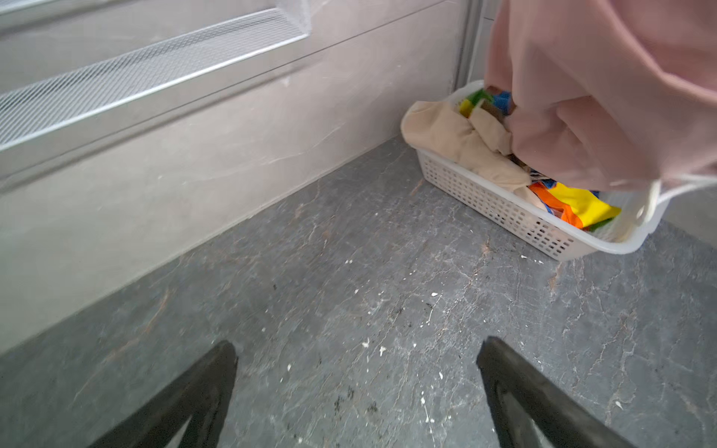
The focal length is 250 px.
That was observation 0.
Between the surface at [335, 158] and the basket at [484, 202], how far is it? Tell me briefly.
~13.4 inches
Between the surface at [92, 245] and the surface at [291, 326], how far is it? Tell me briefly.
Best guess: 14.3 inches.
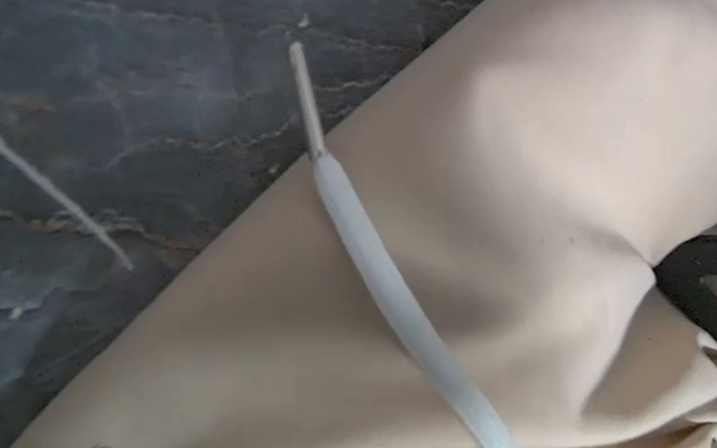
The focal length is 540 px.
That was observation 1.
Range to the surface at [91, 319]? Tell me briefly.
Approximately 3.7 inches.
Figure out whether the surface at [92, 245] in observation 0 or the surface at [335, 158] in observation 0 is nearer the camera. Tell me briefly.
The nearer one is the surface at [92, 245] in observation 0.
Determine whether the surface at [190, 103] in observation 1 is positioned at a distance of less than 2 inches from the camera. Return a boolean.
False
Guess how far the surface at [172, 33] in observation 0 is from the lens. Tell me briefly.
Maybe 12.8 inches.
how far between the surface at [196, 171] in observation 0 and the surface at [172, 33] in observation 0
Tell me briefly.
Approximately 7.7 inches.
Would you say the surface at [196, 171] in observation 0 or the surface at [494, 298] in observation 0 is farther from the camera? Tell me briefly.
The surface at [196, 171] in observation 0 is further.
